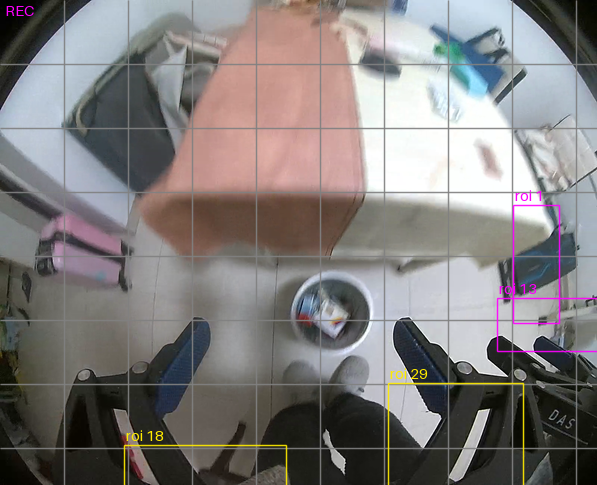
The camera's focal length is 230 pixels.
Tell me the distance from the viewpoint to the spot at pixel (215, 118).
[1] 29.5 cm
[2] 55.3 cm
[1]
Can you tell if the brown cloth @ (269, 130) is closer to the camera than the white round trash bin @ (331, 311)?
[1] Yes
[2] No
[1]
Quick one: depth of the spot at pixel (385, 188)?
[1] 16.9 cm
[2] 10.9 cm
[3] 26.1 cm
[3]
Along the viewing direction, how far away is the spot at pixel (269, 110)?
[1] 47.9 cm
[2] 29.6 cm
[2]
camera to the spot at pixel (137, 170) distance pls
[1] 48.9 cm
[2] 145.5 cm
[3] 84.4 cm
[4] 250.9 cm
[3]
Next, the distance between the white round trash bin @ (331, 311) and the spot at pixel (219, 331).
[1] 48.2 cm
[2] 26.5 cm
[1]
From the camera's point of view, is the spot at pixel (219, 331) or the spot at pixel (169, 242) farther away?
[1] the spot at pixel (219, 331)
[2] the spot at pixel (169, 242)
[1]
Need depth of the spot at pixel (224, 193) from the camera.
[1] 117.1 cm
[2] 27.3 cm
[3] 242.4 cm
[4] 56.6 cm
[2]
